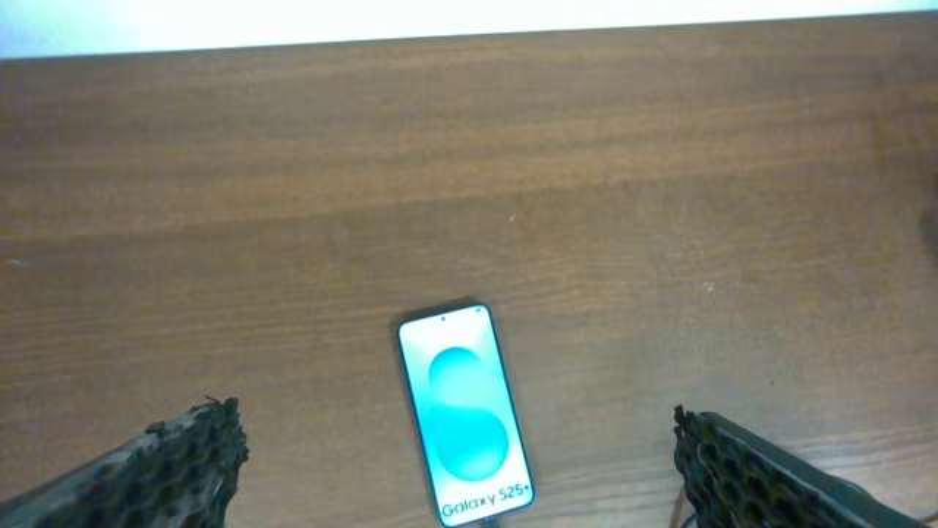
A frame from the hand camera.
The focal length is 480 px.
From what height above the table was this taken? It's 0.386 metres up.
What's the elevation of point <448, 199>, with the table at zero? Its height is 0.000 metres.
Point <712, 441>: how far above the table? Its height is 0.300 metres.
